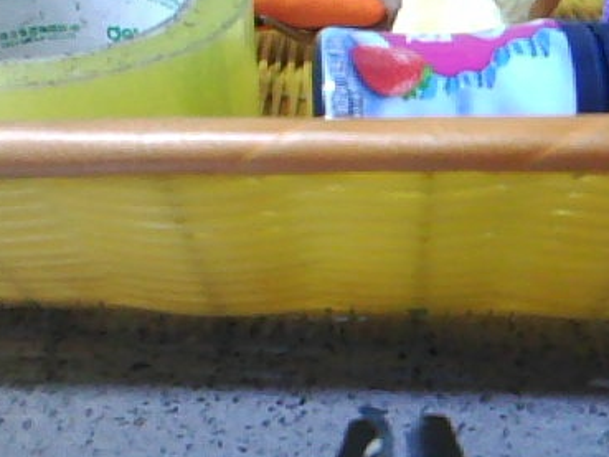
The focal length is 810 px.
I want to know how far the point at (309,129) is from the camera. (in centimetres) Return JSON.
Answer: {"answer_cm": 12.7}
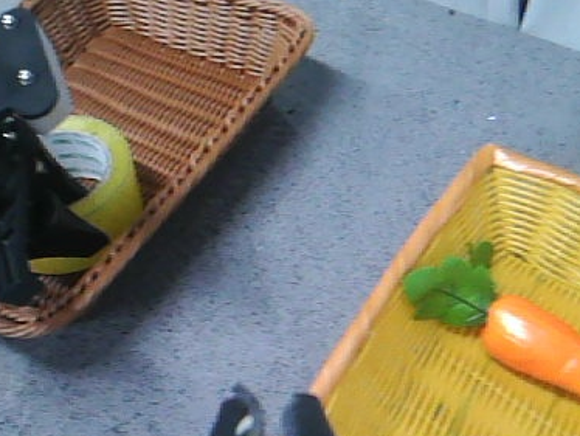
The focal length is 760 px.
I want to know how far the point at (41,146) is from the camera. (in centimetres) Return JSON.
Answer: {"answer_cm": 44.9}
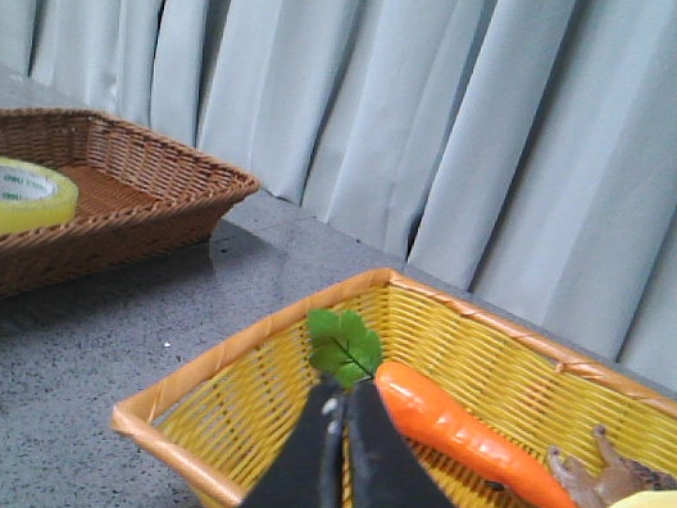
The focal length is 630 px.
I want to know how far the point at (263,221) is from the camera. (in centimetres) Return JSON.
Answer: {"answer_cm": 70.9}
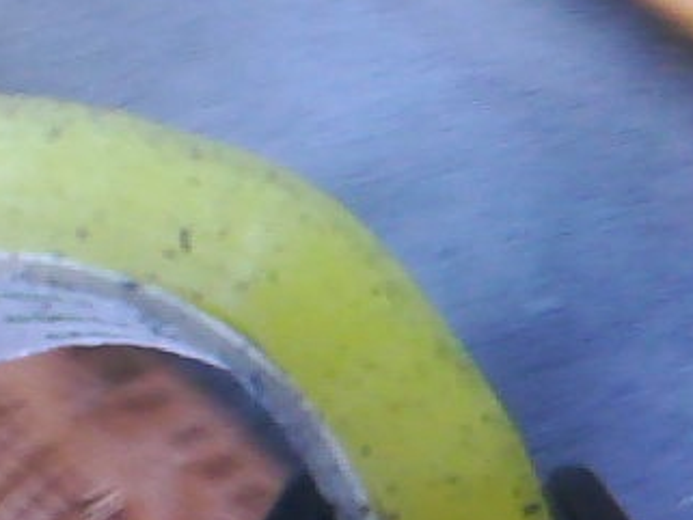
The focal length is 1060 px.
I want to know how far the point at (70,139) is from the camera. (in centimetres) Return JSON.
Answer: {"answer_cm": 9.8}
